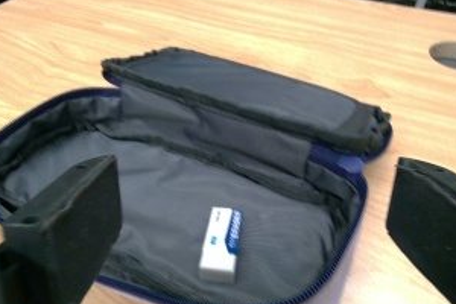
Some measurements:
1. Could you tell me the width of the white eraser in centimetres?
2.0 centimeters.
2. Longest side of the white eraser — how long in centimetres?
4.1 centimeters.
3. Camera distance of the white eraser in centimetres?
17.7 centimeters.
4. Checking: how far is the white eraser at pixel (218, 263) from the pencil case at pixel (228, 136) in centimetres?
8.3 centimeters.
